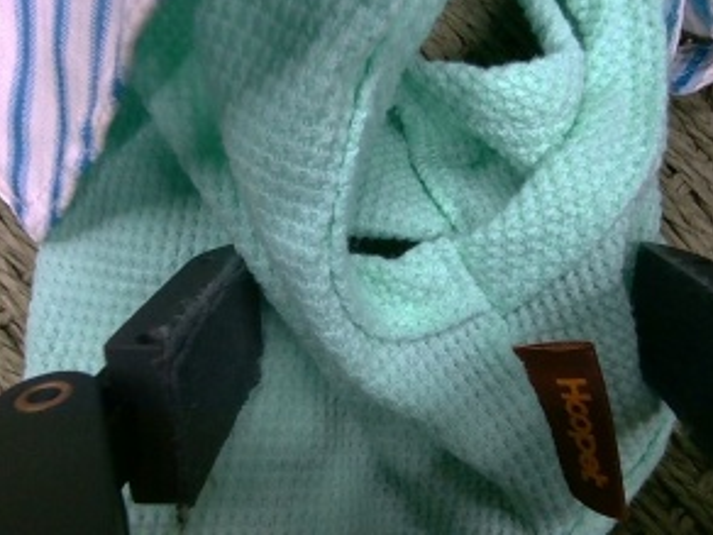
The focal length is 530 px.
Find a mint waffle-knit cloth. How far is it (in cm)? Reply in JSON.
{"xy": [301, 140], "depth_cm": 7.6}
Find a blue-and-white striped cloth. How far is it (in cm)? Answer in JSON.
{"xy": [25, 140], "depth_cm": 9.3}
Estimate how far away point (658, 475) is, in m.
0.122
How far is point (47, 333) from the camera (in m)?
0.088
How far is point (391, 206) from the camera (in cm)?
9.7
